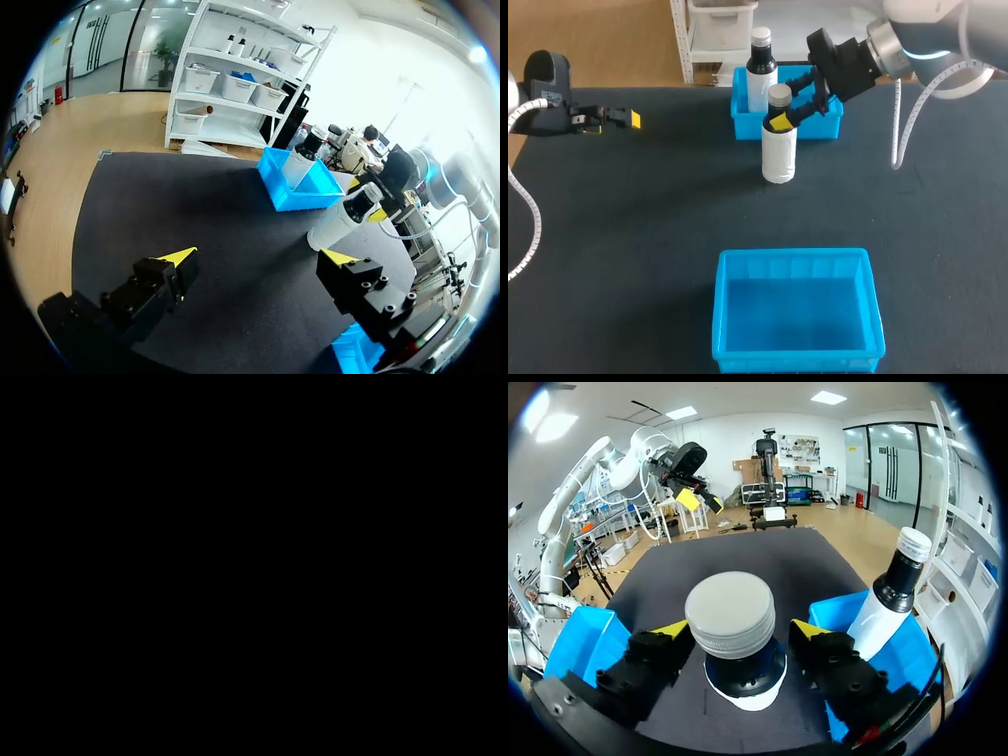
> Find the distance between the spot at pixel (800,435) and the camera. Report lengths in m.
3.11 meters
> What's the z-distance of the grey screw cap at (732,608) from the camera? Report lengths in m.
0.06 meters
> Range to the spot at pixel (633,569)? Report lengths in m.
0.47 meters
